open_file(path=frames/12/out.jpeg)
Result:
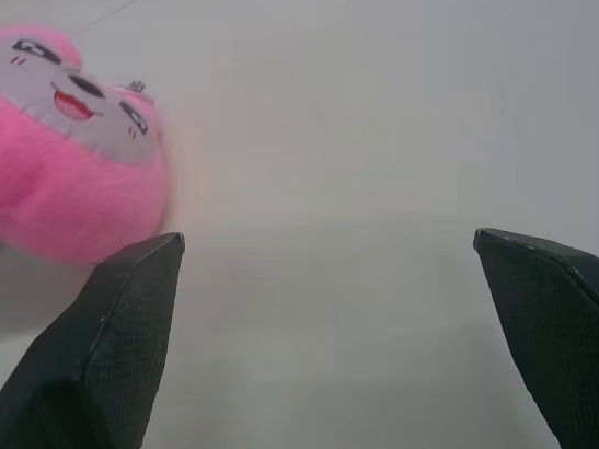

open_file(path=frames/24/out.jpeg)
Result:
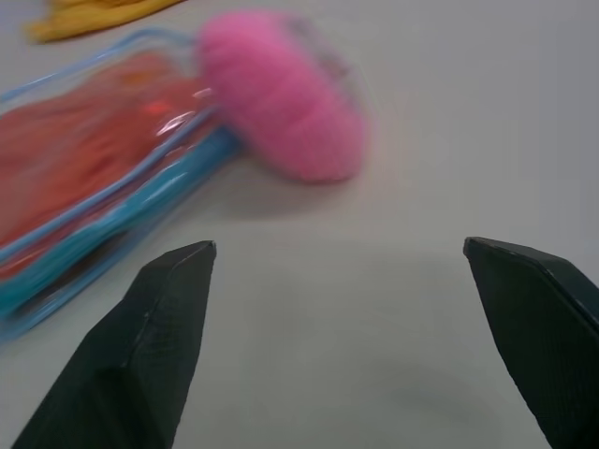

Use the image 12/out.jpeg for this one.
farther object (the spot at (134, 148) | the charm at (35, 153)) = spot at (134, 148)
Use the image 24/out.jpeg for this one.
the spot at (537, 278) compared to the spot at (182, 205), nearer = spot at (537, 278)
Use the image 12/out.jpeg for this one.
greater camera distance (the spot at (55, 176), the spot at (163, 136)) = spot at (163, 136)
